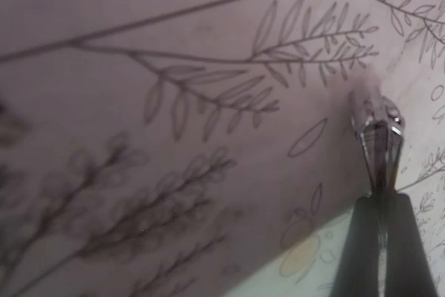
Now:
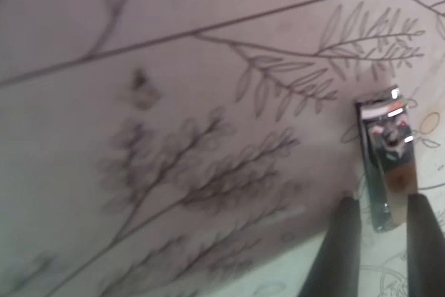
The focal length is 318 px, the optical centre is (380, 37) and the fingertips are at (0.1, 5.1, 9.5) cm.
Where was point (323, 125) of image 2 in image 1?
[264, 140]
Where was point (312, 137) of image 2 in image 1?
[252, 155]
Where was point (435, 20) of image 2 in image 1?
[390, 14]
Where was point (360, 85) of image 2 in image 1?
[306, 91]
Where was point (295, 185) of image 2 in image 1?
[235, 212]
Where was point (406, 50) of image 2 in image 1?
[358, 49]
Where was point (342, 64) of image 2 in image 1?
[283, 69]
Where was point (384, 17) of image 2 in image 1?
[330, 13]
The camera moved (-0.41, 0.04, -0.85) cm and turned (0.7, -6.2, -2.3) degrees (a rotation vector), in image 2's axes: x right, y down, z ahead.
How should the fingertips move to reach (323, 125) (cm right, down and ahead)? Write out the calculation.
In image 1: (264, 140)
Lens distortion: small
Without the rotation = (264, 140) rotated by (-0.7, 6.2, 2.3) degrees = (297, 137)
Parallax in x = 297 - 323 = -26 px
Pixels from centre = 297 - 380 = -83 px
Depth = (focal length * move right - pixels from centre * move ahead) / parallax = (318 * (-0.41) - (-83) * (-0.85)) / (-26) = (-130.38 - 70.55) / (-26) = -200.93 / (-26) = 7.7 cm
Right of the camera = (x - centre x) * depth / focal length = (323 - 380) * 7.7 / 318 = -1.4 cm
Down from the camera = (y - centre y) * depth / focal length = (125 - 37) * 7.7 / 318 = 2.1 cm
From the fingertips = (right, down, depth) - fingertips = (-1.4, 2.1, 7.7) - (0.1, 5.1, 9.5) = (-1.5, -3.0, -1.8) cm
Between the fingers? no
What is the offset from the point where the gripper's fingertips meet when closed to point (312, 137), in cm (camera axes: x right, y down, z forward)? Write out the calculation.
In image 1: (252, 155)
Lens distortion: small
Without the rotation = (252, 155) rotated by (-0.7, 6.2, 2.3) degrees = (286, 151)
Parallax in x = 286 - 312 = -26 px
Pixels from centre = 286 - 380 = -94 px
Depth = (focal length * move right - pixels from centre * move ahead) / parallax = (318 * (-0.41) - (-94) * (-0.85)) / (-26) = (-130.38 - 79.9) / (-26) = -210.28 / (-26) = 8.1 cm
Right of the camera = (x - centre x) * depth / focal length = (312 - 380) * 8.1 / 318 = -1.7 cm
Down from the camera = (y - centre y) * depth / focal length = (137 - 37) * 8.1 / 318 = 2.5 cm
From the fingertips = (right, down, depth) - fingertips = (-1.7, 2.5, 8.1) - (0.1, 5.1, 9.5) = (-1.8, -2.6, -1.4) cm
Between the fingers? no
